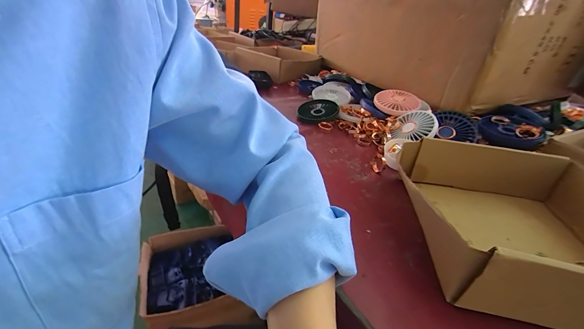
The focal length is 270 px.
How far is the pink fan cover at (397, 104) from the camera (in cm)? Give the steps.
Edges: (373, 99), (420, 107)
Physical size ≈ 10.0 cm
Size in pixels = √((420 - 373)² + (107 - 99)²) = 48 px
Distance from the camera = focal length × physical size / size in pixels = 270 × 10.0 / 48 = 56.2 cm
